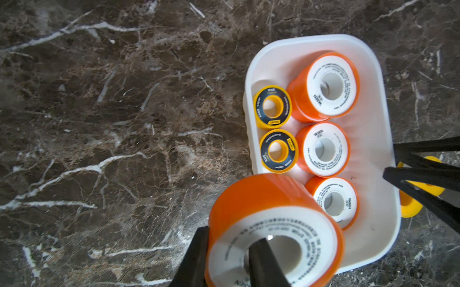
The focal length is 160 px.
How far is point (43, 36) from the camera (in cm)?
20.0
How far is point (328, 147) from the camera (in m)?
0.223
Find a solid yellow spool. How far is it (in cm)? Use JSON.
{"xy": [411, 206], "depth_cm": 23.6}
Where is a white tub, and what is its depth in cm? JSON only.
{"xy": [283, 58], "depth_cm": 19.0}
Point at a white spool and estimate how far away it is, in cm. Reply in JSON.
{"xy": [331, 81], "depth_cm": 19.8}
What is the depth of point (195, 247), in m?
0.076
